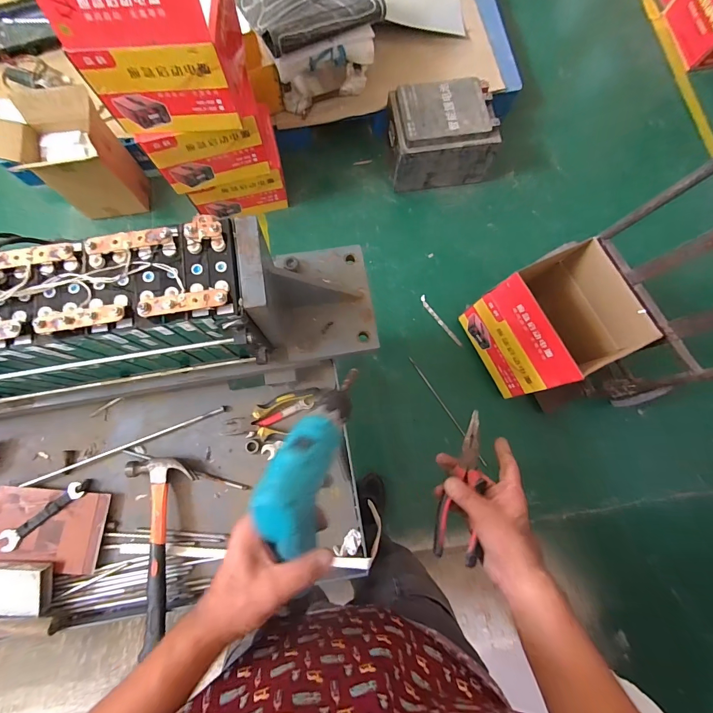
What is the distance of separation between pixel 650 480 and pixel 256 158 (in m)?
1.895

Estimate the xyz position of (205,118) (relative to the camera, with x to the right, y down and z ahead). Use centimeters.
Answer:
(-43.8, -68.7, 99.9)

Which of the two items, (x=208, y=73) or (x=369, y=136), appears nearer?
(x=208, y=73)

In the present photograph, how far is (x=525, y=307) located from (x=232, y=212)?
120.3cm

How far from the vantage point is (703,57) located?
4.993 ft

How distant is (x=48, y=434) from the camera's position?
666mm

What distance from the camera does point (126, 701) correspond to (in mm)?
280

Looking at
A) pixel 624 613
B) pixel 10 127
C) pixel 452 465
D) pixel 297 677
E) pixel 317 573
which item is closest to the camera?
pixel 297 677

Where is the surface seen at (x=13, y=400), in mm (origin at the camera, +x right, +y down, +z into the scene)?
(-594, 76, 594)

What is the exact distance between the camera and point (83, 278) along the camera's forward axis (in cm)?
42.9

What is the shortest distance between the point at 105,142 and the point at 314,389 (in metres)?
1.293

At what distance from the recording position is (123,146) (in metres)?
1.333

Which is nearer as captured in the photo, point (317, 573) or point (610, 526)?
point (317, 573)

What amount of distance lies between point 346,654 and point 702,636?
70.45 inches

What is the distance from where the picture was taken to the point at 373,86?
4.718ft

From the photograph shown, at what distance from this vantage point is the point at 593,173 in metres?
1.474

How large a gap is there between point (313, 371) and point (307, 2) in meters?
1.344

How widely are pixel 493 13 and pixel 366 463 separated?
1.916 meters

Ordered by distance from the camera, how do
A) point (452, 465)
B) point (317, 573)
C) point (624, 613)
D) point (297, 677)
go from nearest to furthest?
1. point (297, 677)
2. point (317, 573)
3. point (452, 465)
4. point (624, 613)

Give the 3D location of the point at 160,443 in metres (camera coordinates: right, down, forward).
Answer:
(-0.386, 0.169, 0.688)

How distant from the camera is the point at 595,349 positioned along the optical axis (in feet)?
4.163

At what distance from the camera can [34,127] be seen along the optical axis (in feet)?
3.925
